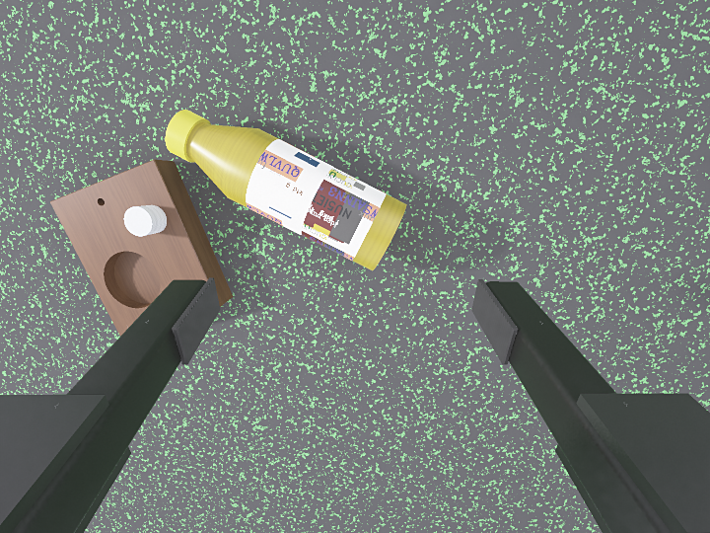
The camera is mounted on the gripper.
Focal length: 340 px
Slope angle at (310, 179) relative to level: 32 degrees
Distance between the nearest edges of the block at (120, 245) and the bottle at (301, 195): 1.7 centimeters
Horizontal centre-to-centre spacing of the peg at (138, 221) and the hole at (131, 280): 5.3 centimeters
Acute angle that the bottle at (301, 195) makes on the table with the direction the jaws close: 26 degrees
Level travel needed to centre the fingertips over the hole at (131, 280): 18.1 centimeters
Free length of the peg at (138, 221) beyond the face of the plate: 1.6 centimeters
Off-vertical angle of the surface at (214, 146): 65 degrees
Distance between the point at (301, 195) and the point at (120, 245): 15.1 centimeters
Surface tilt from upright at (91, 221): 90 degrees
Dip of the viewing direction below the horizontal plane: 75 degrees
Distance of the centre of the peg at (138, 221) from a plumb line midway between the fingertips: 15.3 centimeters
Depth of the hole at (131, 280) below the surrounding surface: 1.0 centimeters
